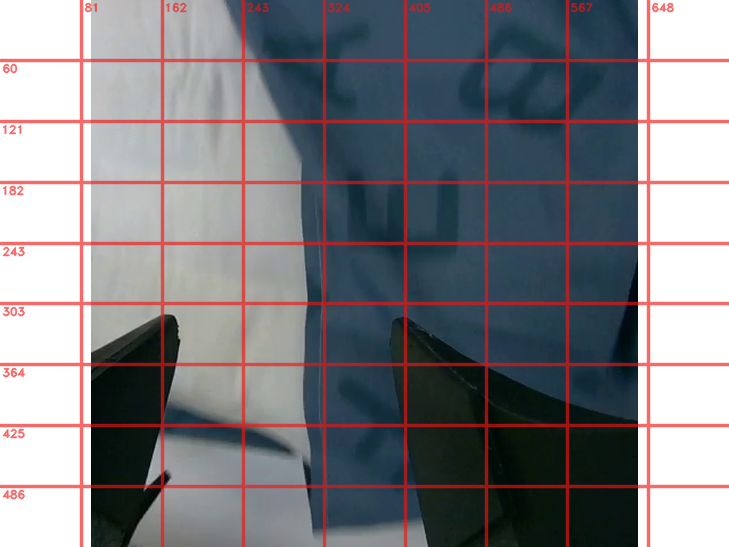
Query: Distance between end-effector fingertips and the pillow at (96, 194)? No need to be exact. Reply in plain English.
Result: approx 24cm
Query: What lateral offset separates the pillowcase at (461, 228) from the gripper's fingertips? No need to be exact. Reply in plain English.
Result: 10cm to the right or so.
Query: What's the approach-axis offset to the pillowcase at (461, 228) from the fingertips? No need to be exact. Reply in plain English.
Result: Estimated 11cm.
